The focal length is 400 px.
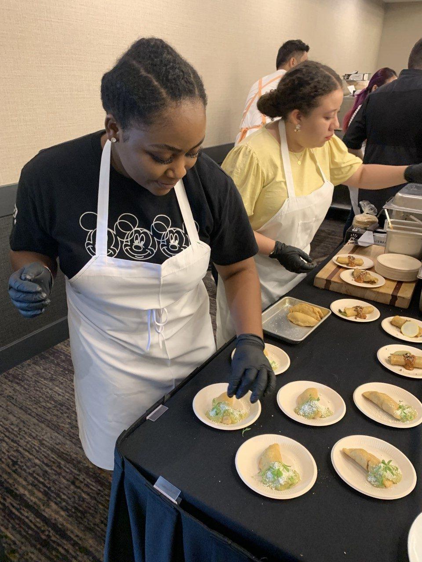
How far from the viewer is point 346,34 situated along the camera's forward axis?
5.89m

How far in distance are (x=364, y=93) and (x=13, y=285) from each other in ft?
13.3

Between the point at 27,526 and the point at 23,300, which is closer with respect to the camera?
the point at 23,300

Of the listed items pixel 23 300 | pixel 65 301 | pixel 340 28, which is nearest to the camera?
pixel 23 300

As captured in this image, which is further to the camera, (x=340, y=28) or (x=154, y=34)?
(x=340, y=28)

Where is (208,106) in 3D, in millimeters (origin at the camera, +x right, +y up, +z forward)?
(-24, 1470, 3398)

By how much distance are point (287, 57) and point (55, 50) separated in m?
2.31

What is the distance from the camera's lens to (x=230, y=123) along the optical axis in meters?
3.76

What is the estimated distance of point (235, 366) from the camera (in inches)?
40.2

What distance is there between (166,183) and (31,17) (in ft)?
5.56

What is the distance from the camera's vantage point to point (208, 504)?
77 cm

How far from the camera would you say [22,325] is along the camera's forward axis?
2.35 metres

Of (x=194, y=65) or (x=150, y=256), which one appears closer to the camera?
(x=150, y=256)

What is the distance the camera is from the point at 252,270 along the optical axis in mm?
1249

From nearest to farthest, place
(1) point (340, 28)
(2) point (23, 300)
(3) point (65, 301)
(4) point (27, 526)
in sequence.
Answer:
(2) point (23, 300), (4) point (27, 526), (3) point (65, 301), (1) point (340, 28)

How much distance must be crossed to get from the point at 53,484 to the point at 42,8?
222 centimetres

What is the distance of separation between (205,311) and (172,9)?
2.45 metres

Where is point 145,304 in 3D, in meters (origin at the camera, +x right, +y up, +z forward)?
(-0.17, -0.06, 1.07)

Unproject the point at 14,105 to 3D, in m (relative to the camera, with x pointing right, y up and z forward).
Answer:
(-0.97, 0.87, 2.00)

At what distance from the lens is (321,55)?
17.6ft

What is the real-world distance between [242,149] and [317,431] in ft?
3.45

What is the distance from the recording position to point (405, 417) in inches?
38.0

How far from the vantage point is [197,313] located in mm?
1278
